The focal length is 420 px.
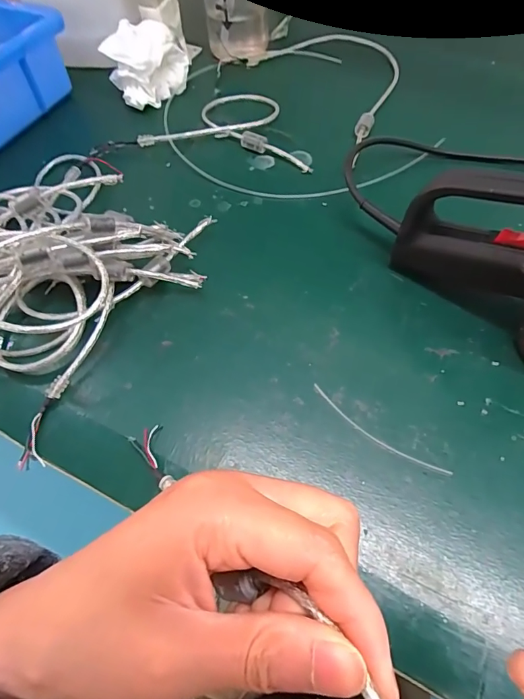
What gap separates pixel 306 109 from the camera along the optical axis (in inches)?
18.63

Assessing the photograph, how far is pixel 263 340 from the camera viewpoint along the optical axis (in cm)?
33.5

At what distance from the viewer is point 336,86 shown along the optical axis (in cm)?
49.1

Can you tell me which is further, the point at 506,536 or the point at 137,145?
the point at 137,145

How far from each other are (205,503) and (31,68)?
1.690 ft

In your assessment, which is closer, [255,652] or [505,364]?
[255,652]

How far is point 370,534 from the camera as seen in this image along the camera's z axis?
26.3 cm

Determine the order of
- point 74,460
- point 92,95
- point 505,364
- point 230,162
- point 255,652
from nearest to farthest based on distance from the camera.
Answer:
1. point 255,652
2. point 74,460
3. point 505,364
4. point 230,162
5. point 92,95

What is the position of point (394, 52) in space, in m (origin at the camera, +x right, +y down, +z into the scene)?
(0.162, -0.364, 0.518)

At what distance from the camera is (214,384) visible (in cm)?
31.7

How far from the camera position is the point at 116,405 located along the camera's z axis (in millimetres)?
309

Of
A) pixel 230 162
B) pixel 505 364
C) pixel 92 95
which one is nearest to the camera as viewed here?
pixel 505 364

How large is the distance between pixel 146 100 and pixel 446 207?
35.0 cm

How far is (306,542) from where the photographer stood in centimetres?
12.2

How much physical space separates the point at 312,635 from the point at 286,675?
0.039 feet

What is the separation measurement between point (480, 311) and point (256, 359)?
0.609 feet

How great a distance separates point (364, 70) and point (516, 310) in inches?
14.06

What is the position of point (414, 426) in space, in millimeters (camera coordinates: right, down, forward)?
(107, 54, 297)

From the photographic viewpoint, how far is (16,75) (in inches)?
17.07

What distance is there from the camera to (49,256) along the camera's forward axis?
309 mm

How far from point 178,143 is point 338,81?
209mm

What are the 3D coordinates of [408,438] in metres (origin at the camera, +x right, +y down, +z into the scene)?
(0.101, 0.062, 0.293)

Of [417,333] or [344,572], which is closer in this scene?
[344,572]
